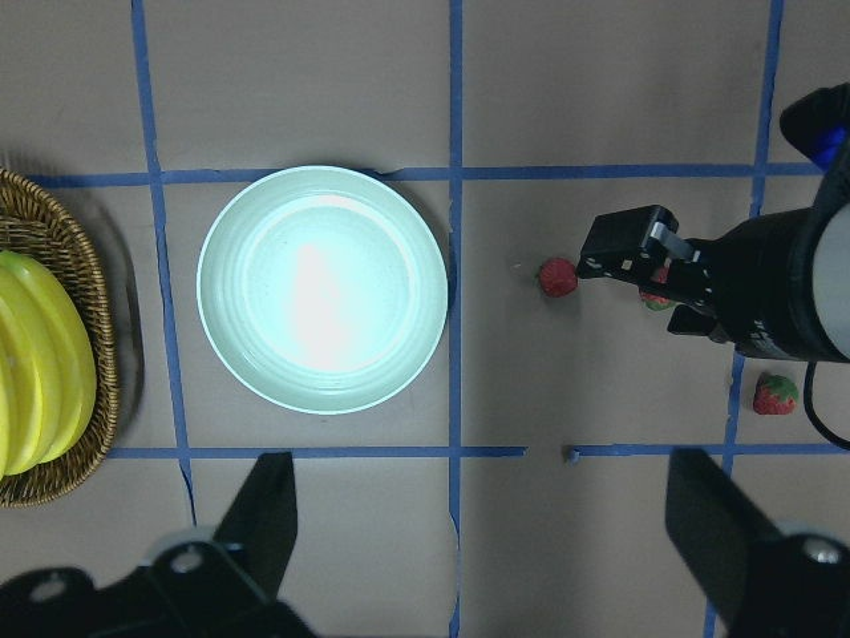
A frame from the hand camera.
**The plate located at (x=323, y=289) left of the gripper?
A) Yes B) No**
A) Yes

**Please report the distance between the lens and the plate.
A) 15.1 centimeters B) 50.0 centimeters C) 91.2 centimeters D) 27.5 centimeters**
B) 50.0 centimeters

